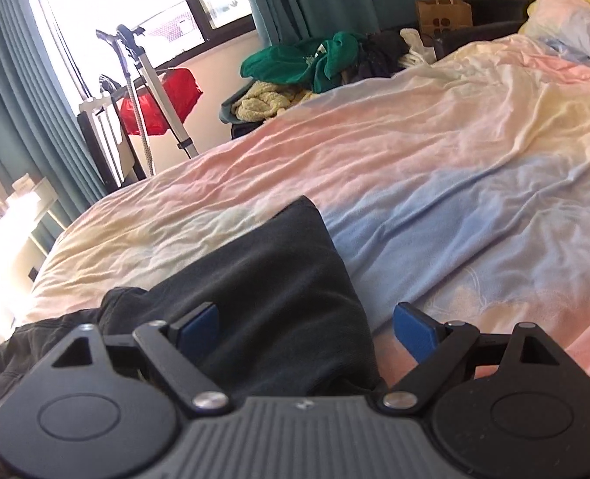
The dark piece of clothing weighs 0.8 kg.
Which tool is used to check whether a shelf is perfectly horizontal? a spirit level
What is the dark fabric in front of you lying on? a bed
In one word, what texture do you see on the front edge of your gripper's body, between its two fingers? ridged
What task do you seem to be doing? handling or folding laundry
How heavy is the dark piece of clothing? 0.8 kg
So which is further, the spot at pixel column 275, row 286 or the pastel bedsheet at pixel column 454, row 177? the pastel bedsheet
